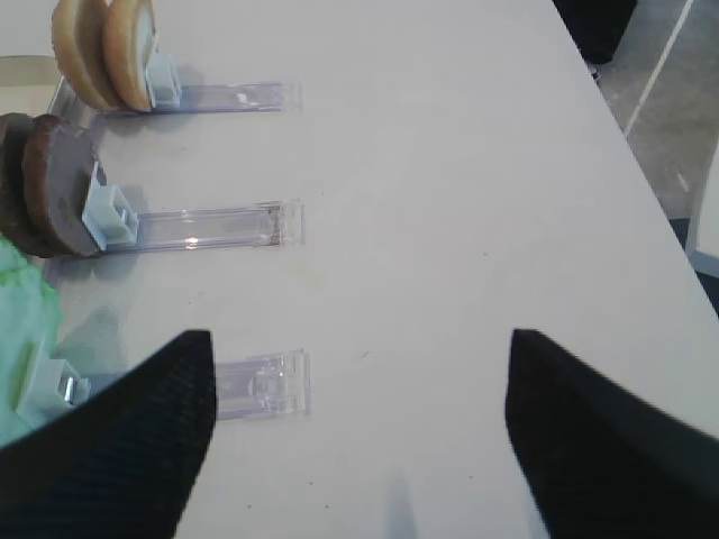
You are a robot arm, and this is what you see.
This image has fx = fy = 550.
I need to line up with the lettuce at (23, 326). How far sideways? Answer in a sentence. The left-right offset of the lettuce at (23, 326) with respect to the end effector is 0.175 m left.
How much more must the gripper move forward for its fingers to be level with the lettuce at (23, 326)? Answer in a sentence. In the pointing direction, the distance still to close between the jaws and the lettuce at (23, 326) is 0.150 m.
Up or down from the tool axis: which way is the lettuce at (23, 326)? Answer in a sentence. In the gripper frame, pointing straight at the lettuce at (23, 326) requires the gripper to move down.
